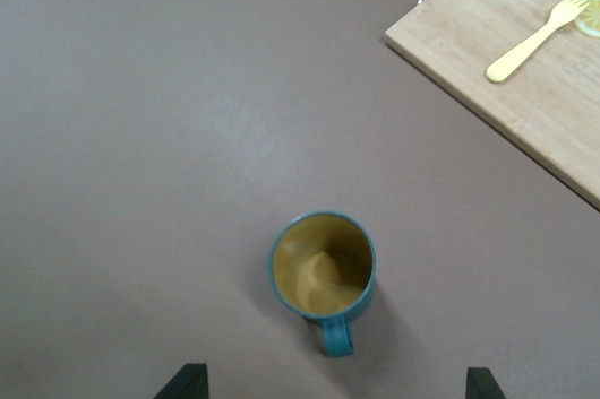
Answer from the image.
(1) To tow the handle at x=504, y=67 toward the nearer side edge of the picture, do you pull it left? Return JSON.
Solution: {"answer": "no"}
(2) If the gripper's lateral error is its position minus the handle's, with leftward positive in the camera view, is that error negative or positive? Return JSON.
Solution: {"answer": "positive"}
